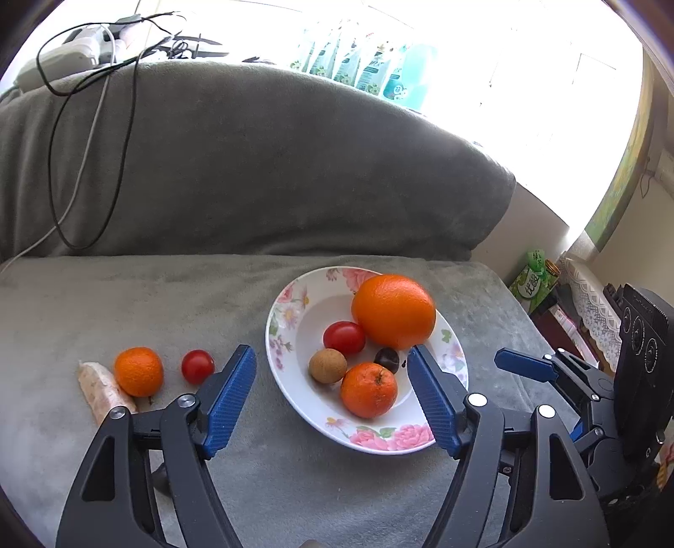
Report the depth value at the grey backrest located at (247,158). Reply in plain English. Looks like 221 mm.
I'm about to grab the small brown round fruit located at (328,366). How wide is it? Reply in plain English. About 28 mm.
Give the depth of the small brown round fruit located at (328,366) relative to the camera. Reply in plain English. Depth: 177 mm.
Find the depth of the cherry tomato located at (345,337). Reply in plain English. Close to 198 mm.
